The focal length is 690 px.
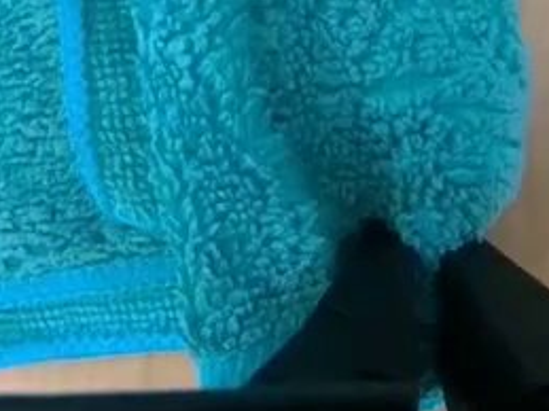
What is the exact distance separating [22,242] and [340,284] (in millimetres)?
54

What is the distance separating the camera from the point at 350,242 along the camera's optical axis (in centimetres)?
9.8

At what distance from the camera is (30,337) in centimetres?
11.5

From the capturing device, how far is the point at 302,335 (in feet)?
0.234

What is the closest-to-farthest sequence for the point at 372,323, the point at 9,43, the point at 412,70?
the point at 372,323
the point at 412,70
the point at 9,43

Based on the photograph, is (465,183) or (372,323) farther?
(465,183)

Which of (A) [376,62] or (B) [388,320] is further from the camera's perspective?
(A) [376,62]

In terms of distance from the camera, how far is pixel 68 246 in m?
0.111

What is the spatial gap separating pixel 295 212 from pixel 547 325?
0.130ft

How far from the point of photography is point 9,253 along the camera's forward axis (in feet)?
0.367

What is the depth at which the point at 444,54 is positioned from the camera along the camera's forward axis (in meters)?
0.092

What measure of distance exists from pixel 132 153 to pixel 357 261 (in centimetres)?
3.9

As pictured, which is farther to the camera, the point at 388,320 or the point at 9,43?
the point at 9,43

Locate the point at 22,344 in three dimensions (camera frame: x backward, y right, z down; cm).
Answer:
(-11.6, -3.9, 2.2)

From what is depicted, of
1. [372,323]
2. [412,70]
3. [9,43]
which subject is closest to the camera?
[372,323]

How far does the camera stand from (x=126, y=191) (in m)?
0.108

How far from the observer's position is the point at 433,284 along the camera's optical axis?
8.6 cm

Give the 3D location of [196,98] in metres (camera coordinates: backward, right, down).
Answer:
(-0.097, -0.011, -0.015)

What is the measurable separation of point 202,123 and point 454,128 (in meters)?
0.035

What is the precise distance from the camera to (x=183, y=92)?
9.7 centimetres

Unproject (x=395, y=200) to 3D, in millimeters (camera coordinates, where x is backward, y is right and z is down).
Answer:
(-97, 17, -1)
